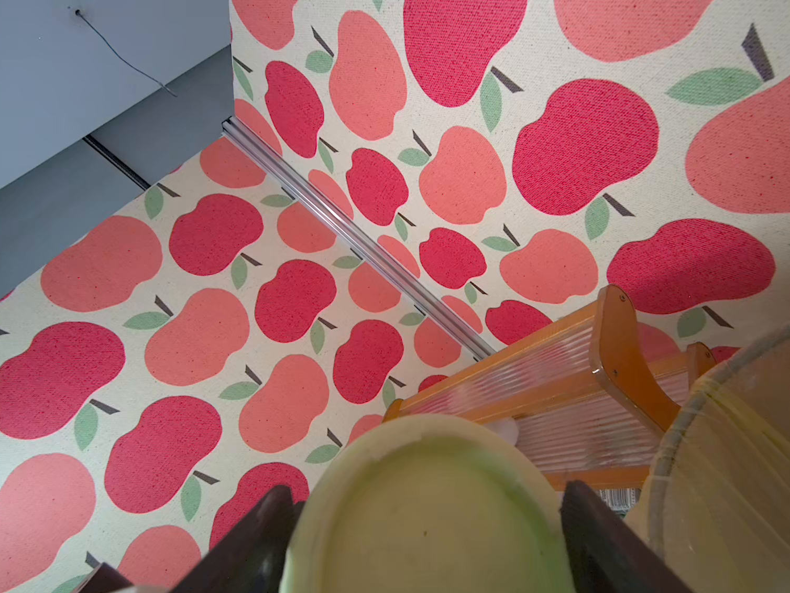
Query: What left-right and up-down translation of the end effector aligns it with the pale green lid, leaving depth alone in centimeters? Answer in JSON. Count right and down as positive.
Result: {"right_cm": 0.1, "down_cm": 0.3}
